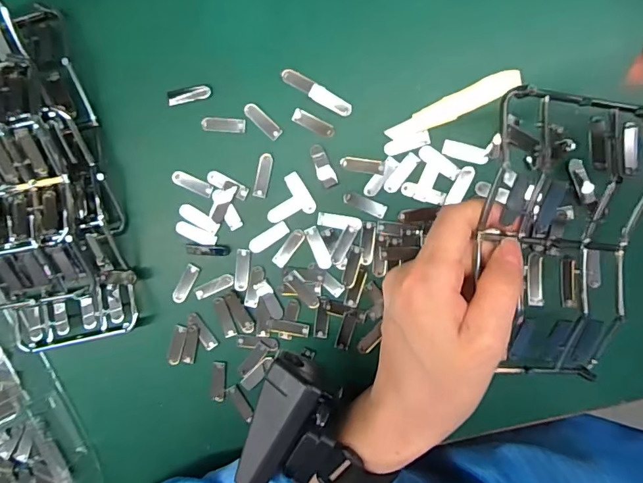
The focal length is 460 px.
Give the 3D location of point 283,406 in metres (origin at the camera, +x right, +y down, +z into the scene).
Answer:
(-0.020, 0.084, 0.232)

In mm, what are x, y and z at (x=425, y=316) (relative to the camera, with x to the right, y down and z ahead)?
(49, 35, 213)

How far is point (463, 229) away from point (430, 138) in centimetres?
8.3

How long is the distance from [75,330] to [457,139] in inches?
10.99

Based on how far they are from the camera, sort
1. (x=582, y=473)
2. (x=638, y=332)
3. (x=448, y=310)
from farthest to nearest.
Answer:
(x=638, y=332) → (x=582, y=473) → (x=448, y=310)

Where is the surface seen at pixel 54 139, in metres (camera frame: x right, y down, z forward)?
(-0.164, -0.063, 0.280)

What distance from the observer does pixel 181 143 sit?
0.299 m

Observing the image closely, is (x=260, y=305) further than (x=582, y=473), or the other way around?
(x=260, y=305)

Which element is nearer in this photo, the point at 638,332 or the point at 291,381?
the point at 291,381

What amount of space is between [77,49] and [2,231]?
0.125 meters

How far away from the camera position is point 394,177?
28.7 cm

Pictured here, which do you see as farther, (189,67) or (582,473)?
(189,67)

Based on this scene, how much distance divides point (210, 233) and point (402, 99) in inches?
5.91

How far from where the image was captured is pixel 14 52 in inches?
10.55

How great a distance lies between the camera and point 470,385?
214 millimetres

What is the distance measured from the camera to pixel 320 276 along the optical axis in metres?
0.298

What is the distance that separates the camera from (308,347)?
1.002 feet

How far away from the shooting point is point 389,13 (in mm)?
277

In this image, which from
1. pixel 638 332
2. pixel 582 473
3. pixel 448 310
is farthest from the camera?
pixel 638 332

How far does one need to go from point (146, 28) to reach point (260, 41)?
73 millimetres

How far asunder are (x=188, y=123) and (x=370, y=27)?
129 millimetres

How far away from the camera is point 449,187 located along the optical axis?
0.934 ft

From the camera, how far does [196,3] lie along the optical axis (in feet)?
0.945
